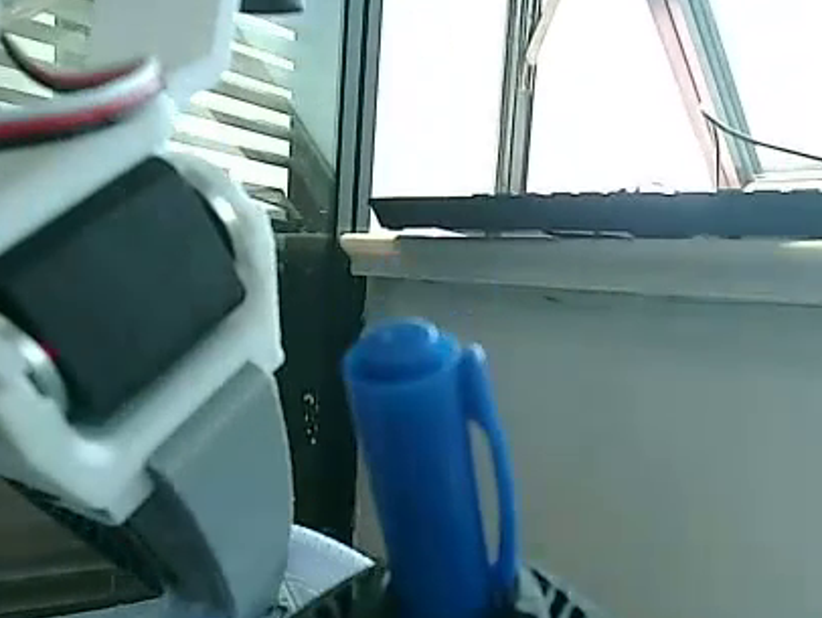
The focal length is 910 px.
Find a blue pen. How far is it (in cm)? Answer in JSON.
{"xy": [416, 388], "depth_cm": 10.3}
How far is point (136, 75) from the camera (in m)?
0.12
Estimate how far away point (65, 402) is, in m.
0.11
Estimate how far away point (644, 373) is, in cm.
55.5
